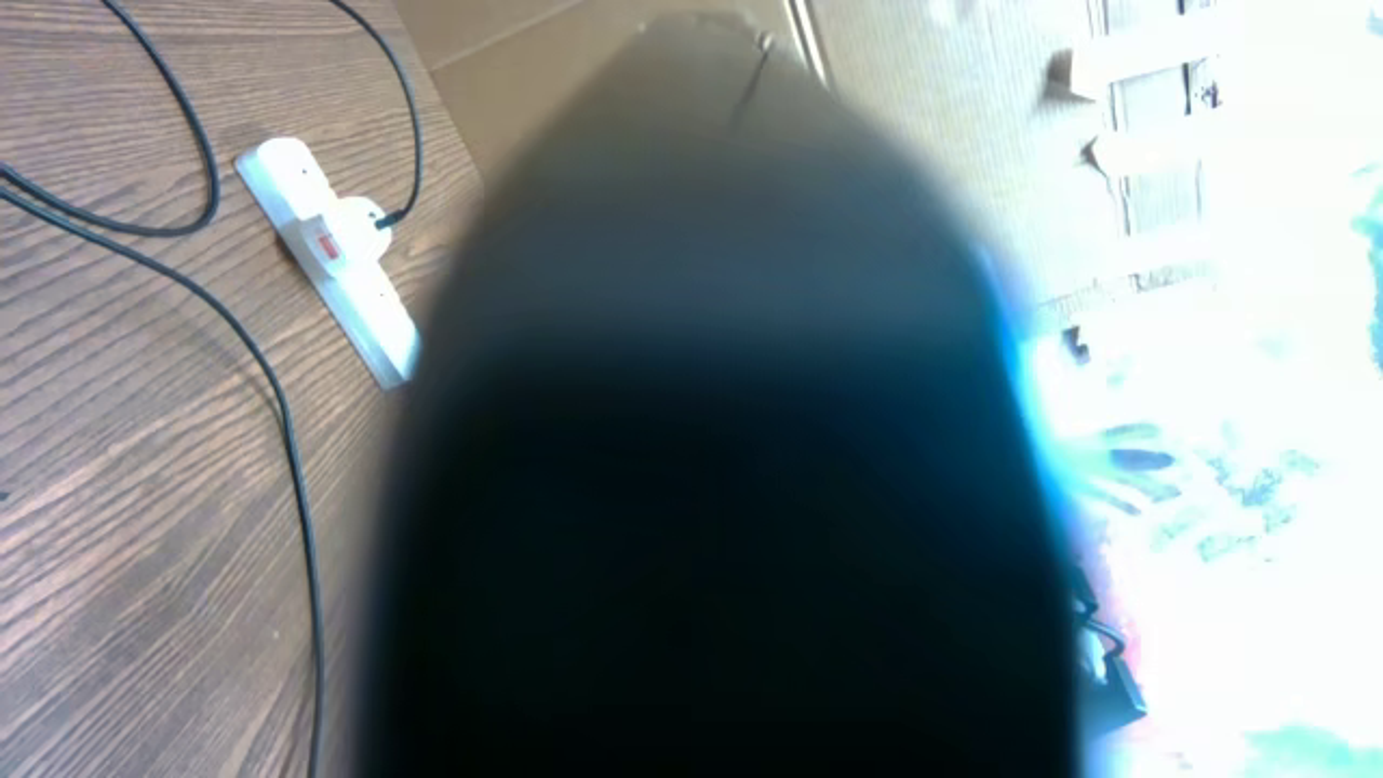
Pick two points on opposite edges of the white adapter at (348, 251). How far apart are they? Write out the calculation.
Actual size ≈ 6.8 cm
Edge pixels: (309, 278), (382, 229)
Size in the image = √((382 - 309)² + (278 - 229)²) = 88 px
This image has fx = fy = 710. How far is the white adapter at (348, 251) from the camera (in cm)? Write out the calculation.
Distance from the camera = focal length × actual size / size in the image = 710 × 6.8 / 88 = 54.9 cm
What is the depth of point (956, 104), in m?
0.84
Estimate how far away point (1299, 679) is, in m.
1.27
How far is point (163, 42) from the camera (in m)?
0.47
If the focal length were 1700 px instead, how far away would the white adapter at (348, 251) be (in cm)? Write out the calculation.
Distance from the camera = focal length × actual size / size in the image = 1700 × 6.8 / 88 = 131.4 cm
